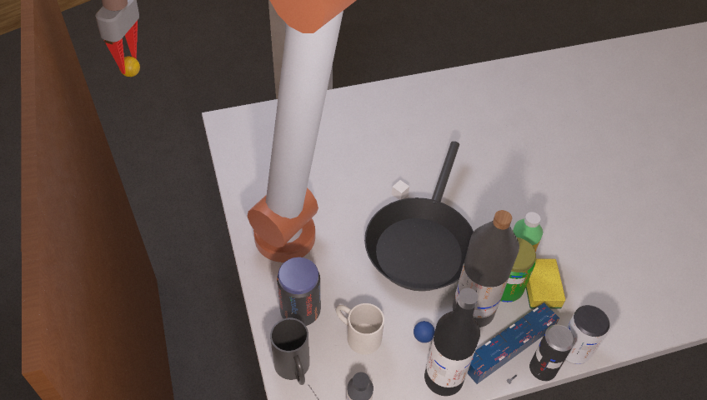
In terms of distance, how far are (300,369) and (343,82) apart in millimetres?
1844

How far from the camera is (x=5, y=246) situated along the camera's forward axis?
2.344 meters

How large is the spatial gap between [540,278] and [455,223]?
0.219 m

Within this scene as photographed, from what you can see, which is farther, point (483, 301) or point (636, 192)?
point (636, 192)

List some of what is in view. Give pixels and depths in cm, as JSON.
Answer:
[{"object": "mug", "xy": [363, 323], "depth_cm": 139.9}, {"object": "ball", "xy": [423, 332], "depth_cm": 135.1}]

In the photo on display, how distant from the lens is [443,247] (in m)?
1.522

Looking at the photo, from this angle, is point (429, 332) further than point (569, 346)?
Yes

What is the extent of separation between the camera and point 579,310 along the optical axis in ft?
4.255

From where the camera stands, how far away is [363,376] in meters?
1.221

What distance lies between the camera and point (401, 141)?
1.726 meters

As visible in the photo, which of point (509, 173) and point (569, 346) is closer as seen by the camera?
point (569, 346)

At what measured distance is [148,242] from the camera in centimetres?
236.9

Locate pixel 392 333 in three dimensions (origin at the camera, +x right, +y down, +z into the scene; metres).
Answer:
(0.078, 0.268, 1.391)

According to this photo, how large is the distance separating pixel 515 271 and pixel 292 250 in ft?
1.512

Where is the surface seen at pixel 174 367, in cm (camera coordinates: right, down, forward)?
(-53.7, 50.2, 208.8)

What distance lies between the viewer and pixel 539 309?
1.389m

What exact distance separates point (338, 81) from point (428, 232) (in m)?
1.495

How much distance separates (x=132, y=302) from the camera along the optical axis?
160.0cm
